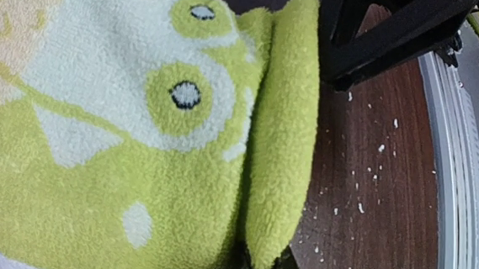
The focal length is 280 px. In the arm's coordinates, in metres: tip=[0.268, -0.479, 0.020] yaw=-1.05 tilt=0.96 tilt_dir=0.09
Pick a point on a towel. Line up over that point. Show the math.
Towel: pixel (150, 113)
Spot straight below the gripper: (244, 251)
Error right in the image ~ -0.045 m
Error up in the image ~ 0.043 m
Image right, in the arm's axes = (cos(yaw), sin(yaw)) = (cos(-1.05), sin(-1.05)) = (0.498, -0.867)
Image up, in the arm's axes = (-sin(yaw), cos(yaw)) = (0.867, 0.498)
Move = error right * image right + error up * image up = -0.045 * (0.498, -0.867) + 0.043 * (0.867, 0.498) = (0.015, 0.060) m
Goal = tip + move = (0.268, -0.479) + (0.015, 0.060) = (0.283, -0.419) m
Length of the move = sqrt(0.015**2 + 0.060**2) = 0.062 m
Lined up already (within 0.02 m)? 0.062 >= 0.02, so no
